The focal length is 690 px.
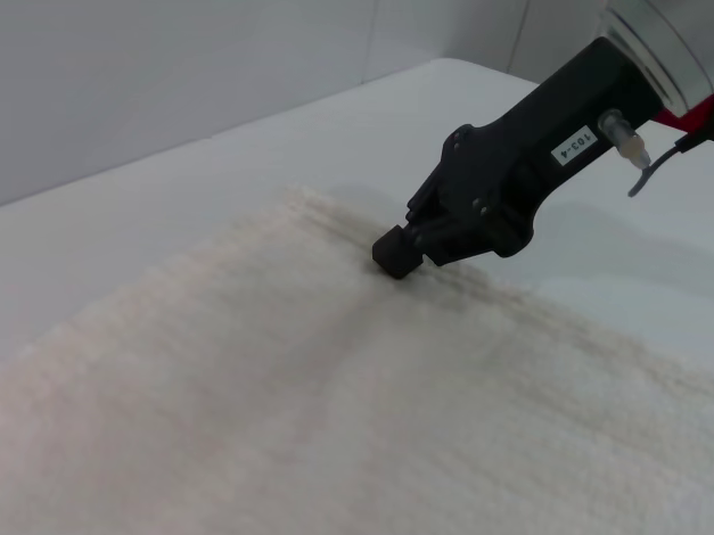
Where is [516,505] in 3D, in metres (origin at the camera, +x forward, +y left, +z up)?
(0.252, -0.057, -0.086)

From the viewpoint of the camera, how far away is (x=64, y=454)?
240mm

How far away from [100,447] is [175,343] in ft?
0.204

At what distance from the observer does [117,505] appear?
0.742 feet

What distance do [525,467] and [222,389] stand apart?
0.122 metres

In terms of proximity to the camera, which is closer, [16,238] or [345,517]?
[345,517]

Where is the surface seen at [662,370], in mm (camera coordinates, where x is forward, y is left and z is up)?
(337, -146, -49)

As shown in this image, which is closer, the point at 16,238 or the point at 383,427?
the point at 383,427

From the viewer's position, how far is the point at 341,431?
26.9cm

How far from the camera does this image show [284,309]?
0.330 metres

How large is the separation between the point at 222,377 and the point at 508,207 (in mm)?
143

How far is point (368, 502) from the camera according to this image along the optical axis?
0.243 meters

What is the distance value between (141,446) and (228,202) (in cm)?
19.3

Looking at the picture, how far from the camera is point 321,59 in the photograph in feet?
1.820

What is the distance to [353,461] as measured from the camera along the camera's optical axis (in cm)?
25.8

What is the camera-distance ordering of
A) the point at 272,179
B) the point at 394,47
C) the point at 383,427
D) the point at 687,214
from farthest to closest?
the point at 394,47 → the point at 687,214 → the point at 272,179 → the point at 383,427

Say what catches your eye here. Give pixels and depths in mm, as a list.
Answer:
- grey wall (165,73): 423 mm

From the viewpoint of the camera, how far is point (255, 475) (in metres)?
0.245
